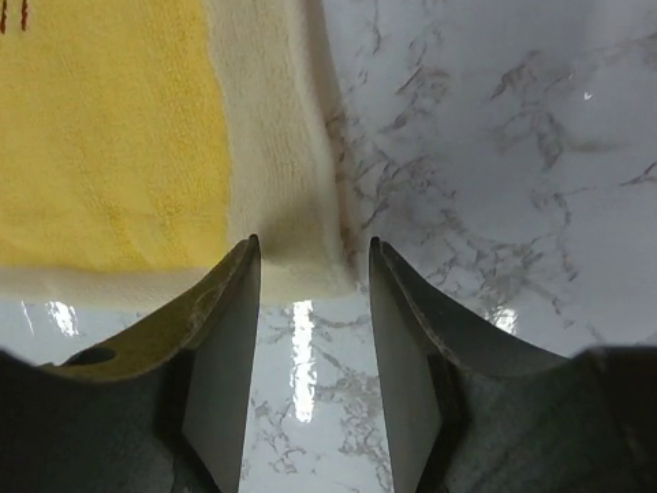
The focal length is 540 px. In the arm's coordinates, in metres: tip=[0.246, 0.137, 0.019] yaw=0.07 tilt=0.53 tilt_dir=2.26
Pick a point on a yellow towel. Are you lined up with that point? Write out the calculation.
Yellow towel: at (101, 99)
Spot straight below the gripper: (321, 239)
Gap right in the image: about -0.069 m
Gap up in the image: about 0.036 m
Image right, in the arm's axes = (cos(yaw), sin(yaw)) = (cos(0.07), sin(0.07)) = (0.998, 0.070)
Image up, in the arm's axes = (-sin(yaw), cos(yaw)) = (-0.070, 0.998)
Move = gap right * image right + gap up * image up = -0.069 * (0.998, 0.070) + 0.036 * (-0.070, 0.998) = (-0.071, 0.031) m
Target = tip + move = (0.246, 0.137) + (-0.071, 0.031) = (0.175, 0.168) m
Length of the move = sqrt((-0.071)^2 + 0.031^2) = 0.077 m
Lined up (within 0.02 m)? 0.077 >= 0.02, so no
